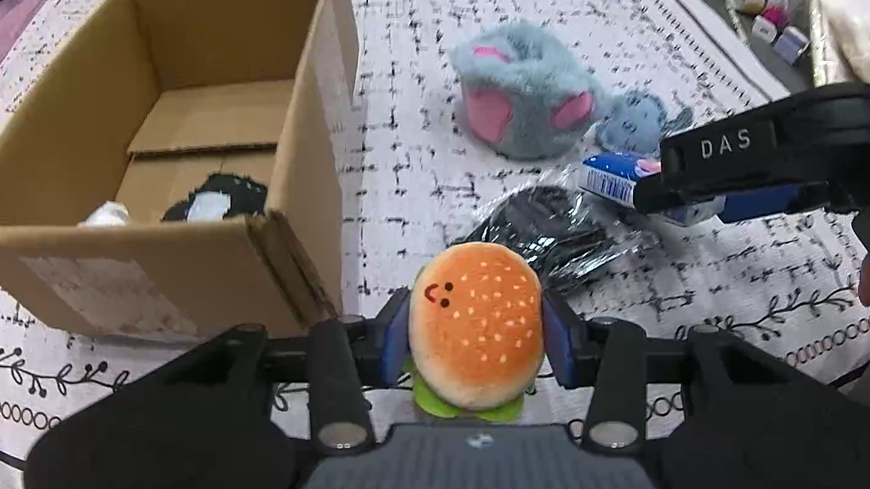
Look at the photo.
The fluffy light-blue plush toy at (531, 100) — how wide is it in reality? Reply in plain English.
Something like 0.096 m.
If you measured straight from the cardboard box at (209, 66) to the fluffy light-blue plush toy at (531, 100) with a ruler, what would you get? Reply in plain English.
Somewhere around 0.220 m.
